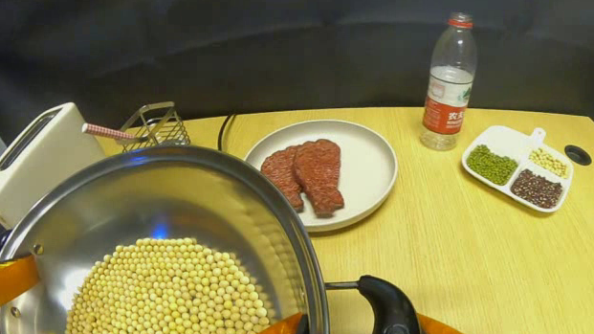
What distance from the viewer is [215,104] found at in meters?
0.585

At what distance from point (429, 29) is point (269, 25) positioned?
265 millimetres

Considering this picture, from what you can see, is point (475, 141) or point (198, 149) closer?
point (198, 149)

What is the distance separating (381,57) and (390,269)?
389 mm

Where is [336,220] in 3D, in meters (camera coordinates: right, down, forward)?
(0.042, 0.065, 0.322)

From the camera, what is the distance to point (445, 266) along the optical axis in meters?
0.279

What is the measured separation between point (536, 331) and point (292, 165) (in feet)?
1.204

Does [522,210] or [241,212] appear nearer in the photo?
[241,212]

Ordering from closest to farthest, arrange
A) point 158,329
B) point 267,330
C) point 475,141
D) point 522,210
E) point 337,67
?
point 267,330 < point 158,329 < point 522,210 < point 475,141 < point 337,67

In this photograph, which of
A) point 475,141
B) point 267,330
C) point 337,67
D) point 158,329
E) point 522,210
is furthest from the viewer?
point 337,67

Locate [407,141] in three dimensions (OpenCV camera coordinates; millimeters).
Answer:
(173, -49, 459)

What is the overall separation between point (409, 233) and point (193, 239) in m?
0.232

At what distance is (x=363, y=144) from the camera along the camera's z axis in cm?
44.3

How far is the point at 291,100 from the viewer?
56.8 centimetres

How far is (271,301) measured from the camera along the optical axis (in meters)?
0.180

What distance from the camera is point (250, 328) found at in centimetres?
17.2

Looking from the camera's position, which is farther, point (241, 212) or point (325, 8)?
point (325, 8)

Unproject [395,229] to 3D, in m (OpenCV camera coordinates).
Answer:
(0.113, 0.081, 0.333)

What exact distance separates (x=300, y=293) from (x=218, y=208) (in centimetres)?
10.3

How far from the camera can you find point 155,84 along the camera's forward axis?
551mm

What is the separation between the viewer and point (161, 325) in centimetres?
17.8

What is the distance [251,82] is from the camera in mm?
546

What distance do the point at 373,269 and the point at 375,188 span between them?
0.124 meters
